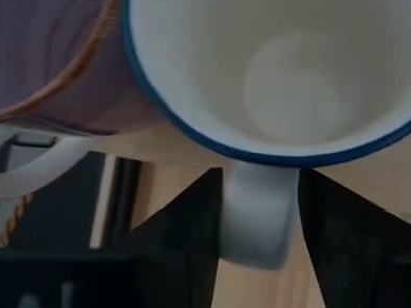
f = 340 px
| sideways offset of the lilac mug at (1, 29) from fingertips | left 10.6 centimeters |
